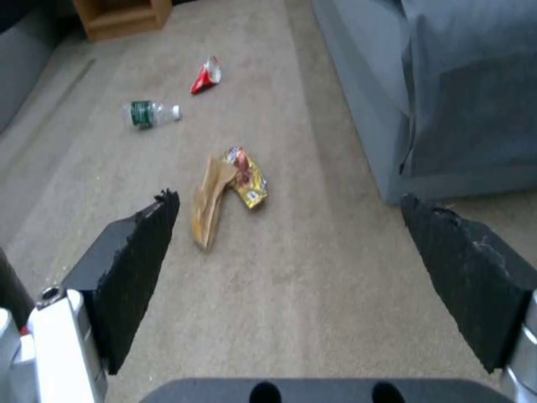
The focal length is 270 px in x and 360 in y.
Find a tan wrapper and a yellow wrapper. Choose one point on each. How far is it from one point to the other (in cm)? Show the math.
Tan wrapper: at (221, 172), depth ≈ 64.7 cm
Yellow wrapper: at (249, 183), depth ≈ 65.3 cm
Offset in the image plane ≈ 6.9 cm
Depth offset = 65.3 − 64.7 = 0.6 cm
Straight-line distance = √(offset in the image plane² + depth offset²) = √(6.9² + 0.6²) = 6.9 cm
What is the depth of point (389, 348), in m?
0.421
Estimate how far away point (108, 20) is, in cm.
143.1
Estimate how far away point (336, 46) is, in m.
0.868
